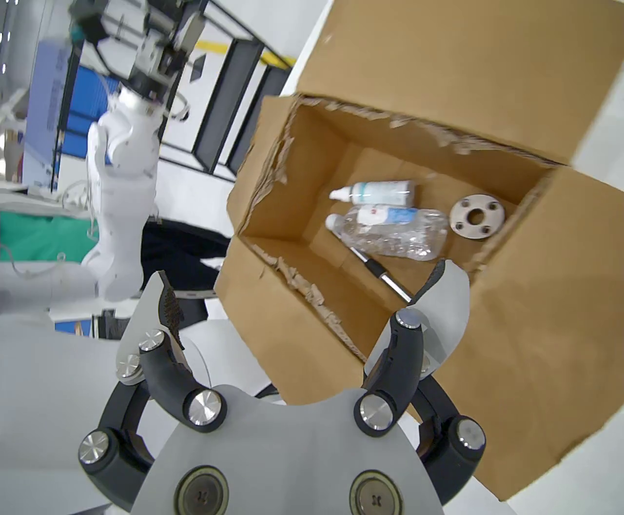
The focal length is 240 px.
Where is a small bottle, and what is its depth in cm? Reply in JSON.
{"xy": [377, 192], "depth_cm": 36.2}
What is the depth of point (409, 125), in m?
0.23
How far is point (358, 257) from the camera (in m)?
0.41
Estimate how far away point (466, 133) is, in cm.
18.9
